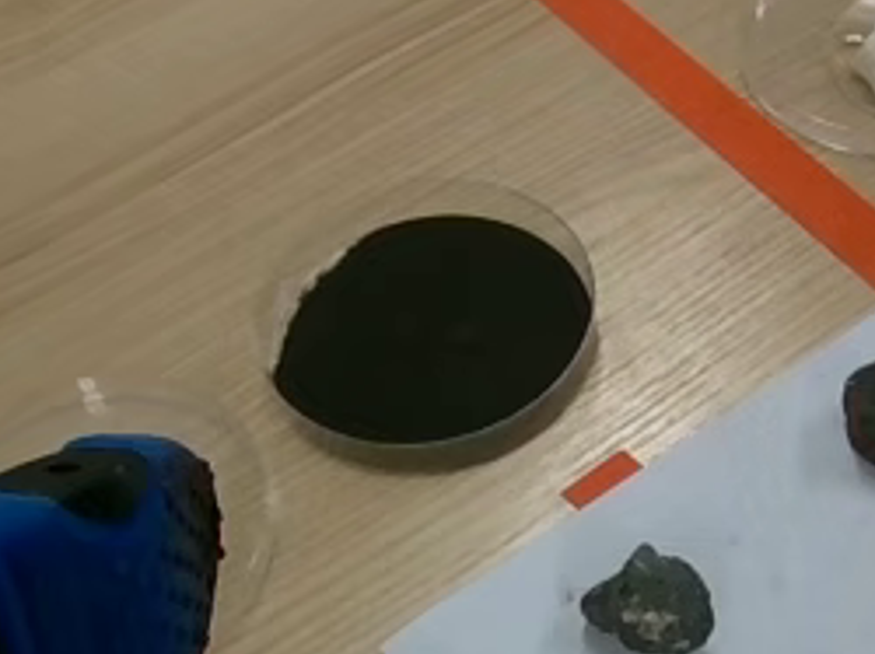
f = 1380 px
If the photo were mistakenly rotated 180 degrees and then flipped left-to-right, which side of centre would the rock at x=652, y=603 be on, right or left?

Right

If the image is split into two equal columns numbered 0 and 1 from the left, which holds the rock, column 0 or column 1?

Column 1

